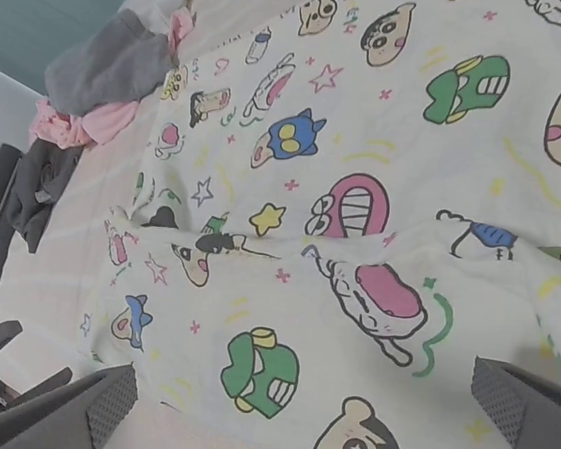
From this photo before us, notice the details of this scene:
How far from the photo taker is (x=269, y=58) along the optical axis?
0.955 feet

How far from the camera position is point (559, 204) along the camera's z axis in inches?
4.37

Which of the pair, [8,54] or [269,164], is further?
[8,54]

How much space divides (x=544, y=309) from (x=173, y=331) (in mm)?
197

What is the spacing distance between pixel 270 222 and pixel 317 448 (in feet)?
0.395

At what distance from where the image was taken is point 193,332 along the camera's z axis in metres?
0.208

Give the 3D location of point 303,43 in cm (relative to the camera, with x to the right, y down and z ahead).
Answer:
(1.8, -14.7, 26.8)

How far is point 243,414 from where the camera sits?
0.172 m

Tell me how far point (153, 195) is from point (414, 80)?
9.18 inches

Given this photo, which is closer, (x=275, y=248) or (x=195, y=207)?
(x=275, y=248)

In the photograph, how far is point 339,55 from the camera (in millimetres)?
235

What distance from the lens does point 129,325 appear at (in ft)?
0.817

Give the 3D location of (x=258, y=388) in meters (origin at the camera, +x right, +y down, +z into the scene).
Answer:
(-0.011, 0.082, 0.172)

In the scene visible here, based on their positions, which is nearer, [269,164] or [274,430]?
[274,430]

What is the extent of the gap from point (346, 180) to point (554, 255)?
0.110 m

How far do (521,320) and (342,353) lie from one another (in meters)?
0.073

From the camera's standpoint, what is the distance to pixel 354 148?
19.7cm

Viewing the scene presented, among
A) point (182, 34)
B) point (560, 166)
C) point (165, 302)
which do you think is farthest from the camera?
point (182, 34)

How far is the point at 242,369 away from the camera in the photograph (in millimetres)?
181

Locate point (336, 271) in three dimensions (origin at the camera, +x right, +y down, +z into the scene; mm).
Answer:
(24, 21, 154)

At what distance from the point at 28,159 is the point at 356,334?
0.720 m

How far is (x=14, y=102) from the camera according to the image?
204.8 cm

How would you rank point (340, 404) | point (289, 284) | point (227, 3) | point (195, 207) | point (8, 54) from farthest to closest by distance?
point (8, 54) > point (227, 3) > point (195, 207) > point (289, 284) > point (340, 404)
